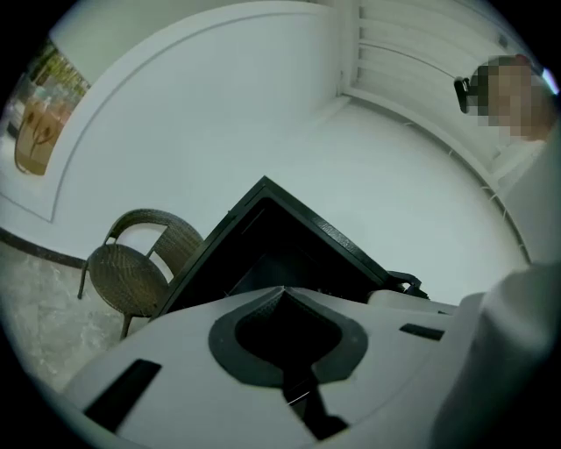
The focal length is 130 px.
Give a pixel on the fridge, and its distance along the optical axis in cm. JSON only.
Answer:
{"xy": [281, 255], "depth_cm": 52.5}

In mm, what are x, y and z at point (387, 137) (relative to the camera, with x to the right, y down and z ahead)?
(1021, -841, 930)

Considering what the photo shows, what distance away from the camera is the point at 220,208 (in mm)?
870

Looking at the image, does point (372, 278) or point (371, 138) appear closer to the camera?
point (372, 278)

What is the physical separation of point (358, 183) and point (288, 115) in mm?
777

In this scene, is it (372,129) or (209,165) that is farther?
(372,129)

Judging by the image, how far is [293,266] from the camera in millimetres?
510

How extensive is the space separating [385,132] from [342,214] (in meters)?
1.060

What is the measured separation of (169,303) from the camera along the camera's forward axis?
8.89 inches

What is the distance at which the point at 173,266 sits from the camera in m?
0.613

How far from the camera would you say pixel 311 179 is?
892 millimetres

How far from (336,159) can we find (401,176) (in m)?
0.551

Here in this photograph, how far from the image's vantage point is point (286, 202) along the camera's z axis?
0.852 feet

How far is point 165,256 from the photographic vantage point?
0.609 m

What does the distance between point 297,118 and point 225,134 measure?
2.298ft

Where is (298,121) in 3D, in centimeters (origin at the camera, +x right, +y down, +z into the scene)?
(15.0, -93.5, 101.6)

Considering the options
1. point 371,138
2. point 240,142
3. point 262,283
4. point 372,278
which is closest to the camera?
point 372,278

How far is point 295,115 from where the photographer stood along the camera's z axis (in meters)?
0.948
